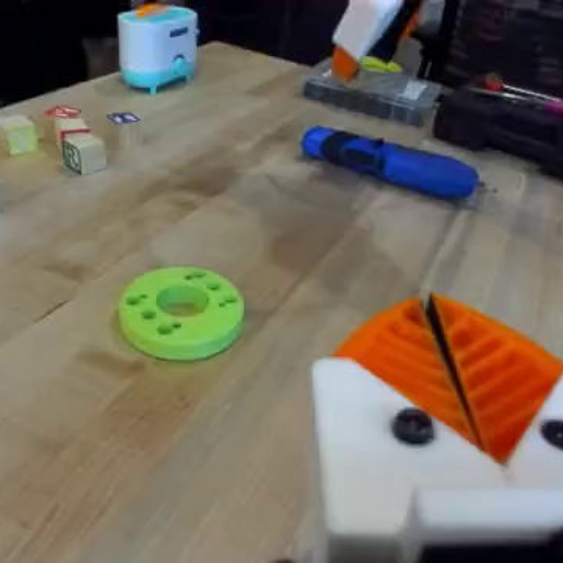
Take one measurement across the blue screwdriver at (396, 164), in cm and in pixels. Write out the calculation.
True span ≈ 20.3 cm
Edge pixels: (304, 138), (476, 187)
Apparent span = √((476 - 304)² + (187 - 138)²) = 179 px
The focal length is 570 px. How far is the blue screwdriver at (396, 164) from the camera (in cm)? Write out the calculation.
Depth = focal length · true span / apparent span = 570 · 20.3 / 179 = 64.6 cm
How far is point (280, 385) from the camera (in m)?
0.384
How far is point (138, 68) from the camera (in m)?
0.765
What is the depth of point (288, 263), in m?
0.503
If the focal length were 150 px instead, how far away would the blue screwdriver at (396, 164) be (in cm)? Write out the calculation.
Depth = focal length · true span / apparent span = 150 · 20.3 / 179 = 17.0 cm
